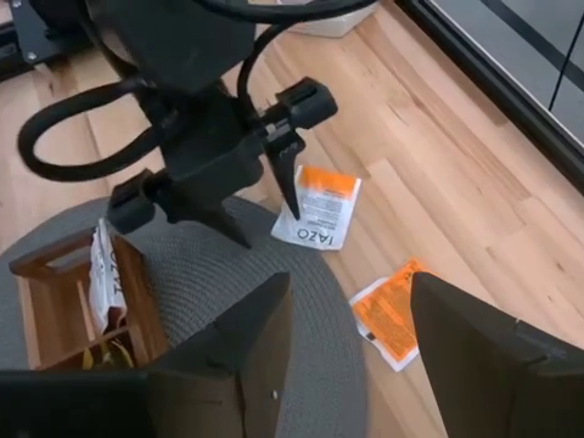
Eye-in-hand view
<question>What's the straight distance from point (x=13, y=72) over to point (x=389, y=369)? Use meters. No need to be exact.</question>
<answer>0.54 meters</answer>
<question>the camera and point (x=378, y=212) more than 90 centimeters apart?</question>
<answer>No</answer>
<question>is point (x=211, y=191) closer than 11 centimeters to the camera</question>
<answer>No</answer>
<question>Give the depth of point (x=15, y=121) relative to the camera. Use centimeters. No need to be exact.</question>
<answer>47 centimeters</answer>
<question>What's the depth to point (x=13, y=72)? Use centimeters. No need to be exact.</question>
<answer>49 centimeters</answer>
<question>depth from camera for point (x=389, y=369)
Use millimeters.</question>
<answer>298 millimeters</answer>
